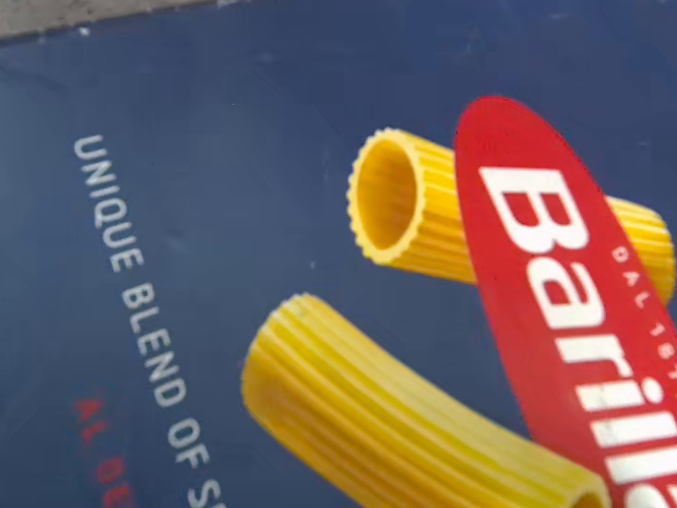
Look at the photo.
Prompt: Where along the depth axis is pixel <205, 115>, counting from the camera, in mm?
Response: 97mm.

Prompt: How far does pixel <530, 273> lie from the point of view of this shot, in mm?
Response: About 105mm from the camera.

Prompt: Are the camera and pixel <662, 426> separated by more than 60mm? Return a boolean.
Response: true

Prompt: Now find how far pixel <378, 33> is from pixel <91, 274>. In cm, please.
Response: 5.9cm or so.

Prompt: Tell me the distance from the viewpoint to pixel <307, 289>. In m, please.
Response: Estimated at 0.094m.

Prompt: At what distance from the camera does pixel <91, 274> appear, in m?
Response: It's about 0.086m away.

